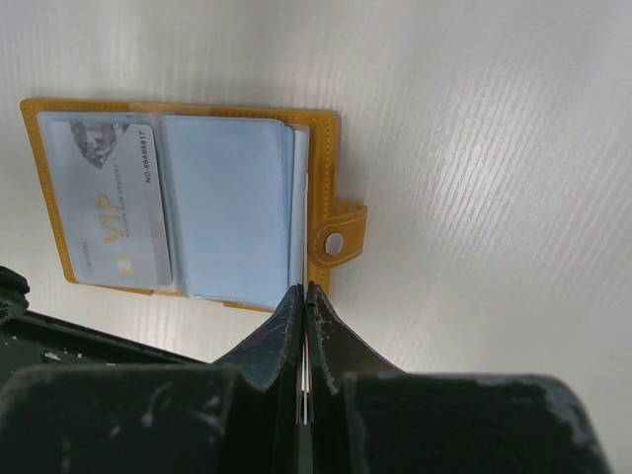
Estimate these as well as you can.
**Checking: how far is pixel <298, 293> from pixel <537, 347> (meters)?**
0.142

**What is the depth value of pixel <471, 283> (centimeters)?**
19.0

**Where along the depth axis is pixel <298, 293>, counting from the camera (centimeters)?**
13.1

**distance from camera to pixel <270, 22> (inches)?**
6.3

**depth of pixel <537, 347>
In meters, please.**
0.198

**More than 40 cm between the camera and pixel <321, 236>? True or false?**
false

